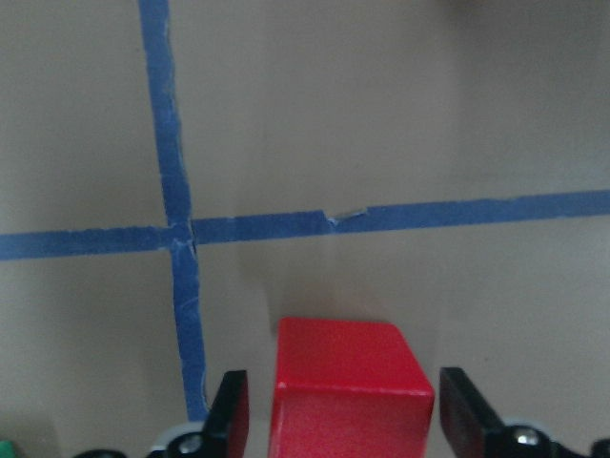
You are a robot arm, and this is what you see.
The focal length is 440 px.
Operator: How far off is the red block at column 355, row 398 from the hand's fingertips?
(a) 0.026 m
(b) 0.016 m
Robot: a
